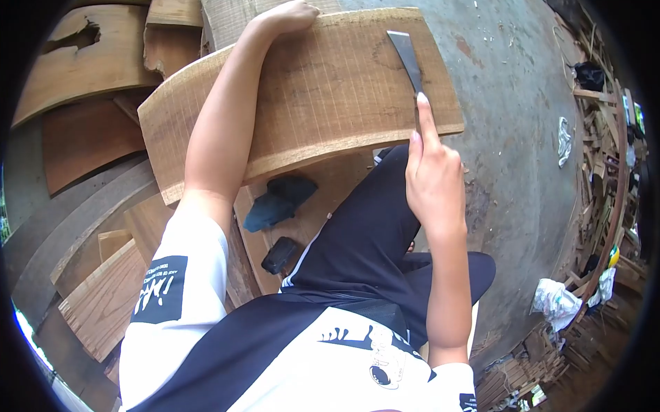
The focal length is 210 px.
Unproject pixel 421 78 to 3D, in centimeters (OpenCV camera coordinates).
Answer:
(14.2, -19.8, 26.6)

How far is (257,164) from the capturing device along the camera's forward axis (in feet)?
0.945

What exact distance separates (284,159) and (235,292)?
513mm

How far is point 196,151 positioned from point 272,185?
0.243 metres

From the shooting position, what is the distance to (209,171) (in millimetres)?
216

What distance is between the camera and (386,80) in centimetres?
26.5

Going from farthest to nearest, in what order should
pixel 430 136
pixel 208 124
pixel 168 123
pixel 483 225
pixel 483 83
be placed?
1. pixel 483 225
2. pixel 483 83
3. pixel 168 123
4. pixel 430 136
5. pixel 208 124

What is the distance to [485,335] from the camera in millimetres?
1358

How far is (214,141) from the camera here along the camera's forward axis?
0.206m

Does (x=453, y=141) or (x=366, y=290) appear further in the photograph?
(x=453, y=141)

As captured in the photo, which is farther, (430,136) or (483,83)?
(483,83)

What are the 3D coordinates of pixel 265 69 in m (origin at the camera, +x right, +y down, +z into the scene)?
(-0.090, -0.193, 0.247)

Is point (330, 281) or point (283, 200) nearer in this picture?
point (330, 281)

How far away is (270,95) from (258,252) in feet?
1.607

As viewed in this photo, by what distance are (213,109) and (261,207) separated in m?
0.260

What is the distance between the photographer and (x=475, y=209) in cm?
90.5

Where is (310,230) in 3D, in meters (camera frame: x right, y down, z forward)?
(-0.049, 0.062, 0.531)

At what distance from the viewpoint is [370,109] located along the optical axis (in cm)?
27.8

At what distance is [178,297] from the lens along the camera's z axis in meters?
0.129

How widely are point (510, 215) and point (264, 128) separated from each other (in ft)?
4.374

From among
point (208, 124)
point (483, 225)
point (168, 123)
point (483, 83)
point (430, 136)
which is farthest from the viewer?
point (483, 225)

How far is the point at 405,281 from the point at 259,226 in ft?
1.164

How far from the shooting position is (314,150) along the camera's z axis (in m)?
0.291
